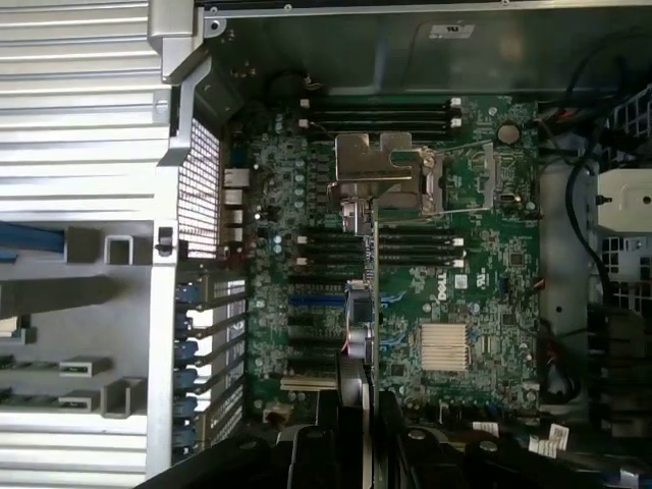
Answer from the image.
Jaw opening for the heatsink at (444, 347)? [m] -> 0.046 meters
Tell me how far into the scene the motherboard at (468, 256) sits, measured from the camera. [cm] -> 39.2 centimeters
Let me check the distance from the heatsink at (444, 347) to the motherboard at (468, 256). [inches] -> 3.6 inches
